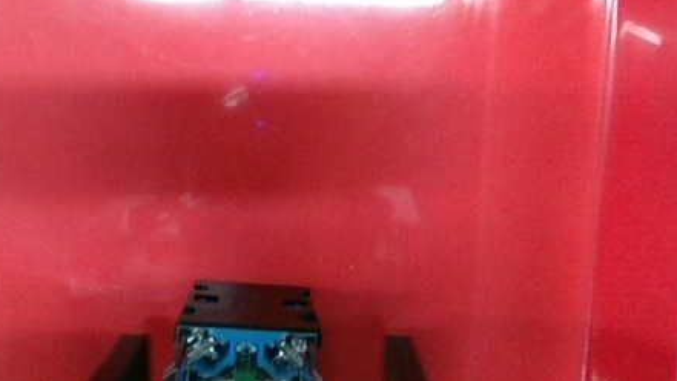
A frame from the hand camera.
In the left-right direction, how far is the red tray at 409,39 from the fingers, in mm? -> Right: 39 millimetres
